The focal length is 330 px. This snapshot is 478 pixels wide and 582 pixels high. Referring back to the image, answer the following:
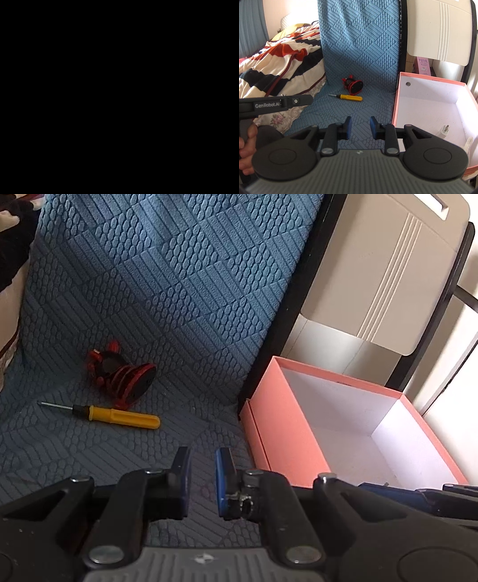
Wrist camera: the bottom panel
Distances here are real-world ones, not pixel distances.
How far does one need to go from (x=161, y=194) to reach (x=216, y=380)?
0.958 feet

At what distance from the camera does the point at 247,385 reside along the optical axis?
0.562 m

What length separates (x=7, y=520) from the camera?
0.059m

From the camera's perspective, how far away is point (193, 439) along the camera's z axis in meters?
0.463

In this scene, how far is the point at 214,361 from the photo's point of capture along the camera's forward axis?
0.512 m

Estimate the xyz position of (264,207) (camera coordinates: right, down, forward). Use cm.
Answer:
(3.9, -24.1, 40.1)

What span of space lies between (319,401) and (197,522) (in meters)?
0.313

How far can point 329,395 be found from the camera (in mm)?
568

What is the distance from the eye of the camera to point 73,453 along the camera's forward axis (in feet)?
1.153

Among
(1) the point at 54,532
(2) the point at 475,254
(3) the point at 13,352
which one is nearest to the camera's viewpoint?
(1) the point at 54,532

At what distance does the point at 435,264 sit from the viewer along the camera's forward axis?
0.513 meters

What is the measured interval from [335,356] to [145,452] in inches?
34.59

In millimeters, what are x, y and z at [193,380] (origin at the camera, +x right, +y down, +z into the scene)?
(-71, -11, 524)

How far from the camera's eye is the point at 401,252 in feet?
1.577

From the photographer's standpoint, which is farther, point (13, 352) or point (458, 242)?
point (458, 242)

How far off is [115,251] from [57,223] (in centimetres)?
9.0

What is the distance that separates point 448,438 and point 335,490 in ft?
2.313

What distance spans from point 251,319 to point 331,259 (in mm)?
152

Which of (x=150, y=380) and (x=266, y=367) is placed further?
(x=266, y=367)

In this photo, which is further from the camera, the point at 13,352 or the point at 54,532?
the point at 13,352

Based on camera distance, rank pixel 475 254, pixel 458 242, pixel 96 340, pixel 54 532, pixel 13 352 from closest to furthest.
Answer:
pixel 54 532 → pixel 13 352 → pixel 96 340 → pixel 458 242 → pixel 475 254

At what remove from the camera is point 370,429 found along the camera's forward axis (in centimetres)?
65.7

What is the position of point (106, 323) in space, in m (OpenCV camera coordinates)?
(-0.191, -0.093, 0.447)
